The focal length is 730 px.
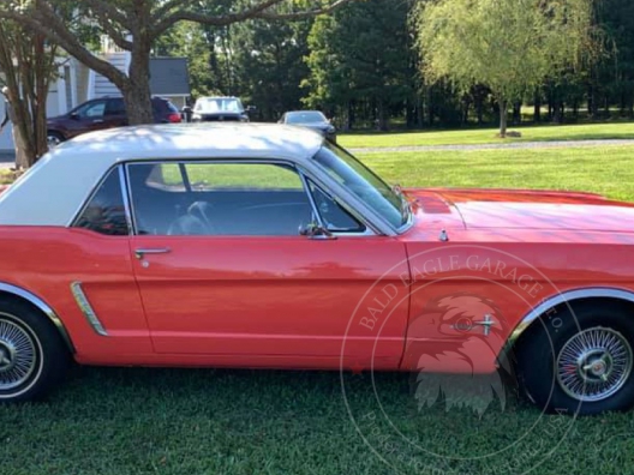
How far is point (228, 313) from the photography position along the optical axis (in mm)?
3850

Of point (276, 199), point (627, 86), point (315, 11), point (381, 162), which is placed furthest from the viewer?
point (627, 86)

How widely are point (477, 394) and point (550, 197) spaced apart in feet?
4.88

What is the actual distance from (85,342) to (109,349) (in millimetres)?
140

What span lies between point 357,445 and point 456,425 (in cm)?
57

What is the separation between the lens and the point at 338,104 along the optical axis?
170 feet

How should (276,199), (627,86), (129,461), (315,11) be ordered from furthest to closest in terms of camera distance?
1. (627,86)
2. (315,11)
3. (276,199)
4. (129,461)

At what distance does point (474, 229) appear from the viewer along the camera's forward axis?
13.2 feet

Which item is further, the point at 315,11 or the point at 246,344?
the point at 315,11

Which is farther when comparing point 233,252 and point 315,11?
point 315,11

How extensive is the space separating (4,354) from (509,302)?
2.78m

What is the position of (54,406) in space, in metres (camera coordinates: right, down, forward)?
(-1.50, 0.96, 4.05)

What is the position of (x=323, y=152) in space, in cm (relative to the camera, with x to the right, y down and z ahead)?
(4, -49, 430)

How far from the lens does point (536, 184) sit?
12.5m

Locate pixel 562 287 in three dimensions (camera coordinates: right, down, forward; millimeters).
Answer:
(1228, 253, 3759)

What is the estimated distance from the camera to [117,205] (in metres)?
4.01

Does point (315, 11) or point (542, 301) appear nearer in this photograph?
point (542, 301)

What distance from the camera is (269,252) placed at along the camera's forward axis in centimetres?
383

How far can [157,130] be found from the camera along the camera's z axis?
14.8 ft

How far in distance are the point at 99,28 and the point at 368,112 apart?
4672 cm

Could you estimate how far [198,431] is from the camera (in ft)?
12.4

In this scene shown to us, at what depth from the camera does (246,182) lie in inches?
171

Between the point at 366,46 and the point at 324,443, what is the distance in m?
47.3
